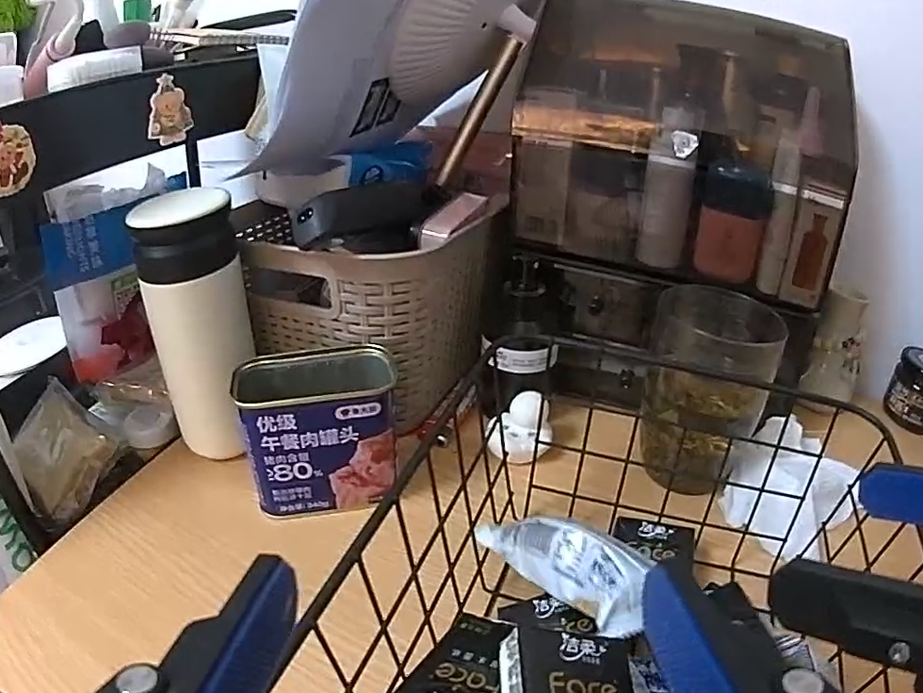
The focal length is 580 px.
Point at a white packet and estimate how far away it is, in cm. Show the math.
Location: (579, 566)
Edge pixels: (548, 593), (595, 530)
Span in the image = sqrt((595 - 548)^2 + (593 - 530)^2) = 79 px
Physical span ≈ 3.7 cm
Distance from the camera = focal length * physical span / span in the image = 580 * 3.7 / 79 = 27.2 cm
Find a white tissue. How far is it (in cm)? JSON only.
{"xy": [779, 519], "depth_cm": 32.7}
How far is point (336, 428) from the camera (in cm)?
31.6
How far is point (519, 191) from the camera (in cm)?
39.5
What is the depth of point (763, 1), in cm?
35.4
